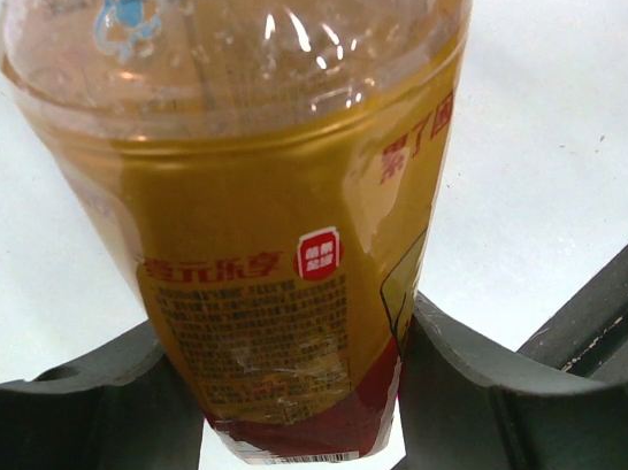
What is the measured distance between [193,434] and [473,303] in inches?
8.13

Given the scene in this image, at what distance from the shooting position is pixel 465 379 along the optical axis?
0.07m

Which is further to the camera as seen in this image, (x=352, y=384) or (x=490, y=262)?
(x=490, y=262)

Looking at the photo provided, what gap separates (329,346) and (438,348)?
23 millimetres

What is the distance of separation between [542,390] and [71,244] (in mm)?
307

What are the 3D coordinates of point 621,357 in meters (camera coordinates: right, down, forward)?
(0.179, 0.071, 0.258)

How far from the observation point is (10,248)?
0.993ft

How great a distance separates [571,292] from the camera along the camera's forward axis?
0.27 m

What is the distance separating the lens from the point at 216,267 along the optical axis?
6.6cm

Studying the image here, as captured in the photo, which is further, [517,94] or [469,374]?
[517,94]

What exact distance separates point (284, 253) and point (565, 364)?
26.2 cm

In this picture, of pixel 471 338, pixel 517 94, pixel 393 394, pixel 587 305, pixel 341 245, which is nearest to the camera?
pixel 341 245

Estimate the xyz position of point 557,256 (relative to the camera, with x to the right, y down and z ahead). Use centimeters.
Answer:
(14.8, 1.3, 27.3)

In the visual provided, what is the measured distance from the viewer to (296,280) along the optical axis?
0.230ft

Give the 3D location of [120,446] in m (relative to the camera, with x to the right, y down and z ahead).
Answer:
(-0.030, 0.033, 0.068)

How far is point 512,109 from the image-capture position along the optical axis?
0.944 feet

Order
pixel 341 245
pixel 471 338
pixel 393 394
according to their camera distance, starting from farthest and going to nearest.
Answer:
pixel 393 394, pixel 471 338, pixel 341 245

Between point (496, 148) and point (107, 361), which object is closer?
point (107, 361)

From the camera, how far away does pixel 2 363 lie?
0.29 metres

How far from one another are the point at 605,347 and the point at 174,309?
27.7 cm

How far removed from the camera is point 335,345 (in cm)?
8.5

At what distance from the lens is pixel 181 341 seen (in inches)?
3.14

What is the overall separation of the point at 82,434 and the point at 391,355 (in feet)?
0.22
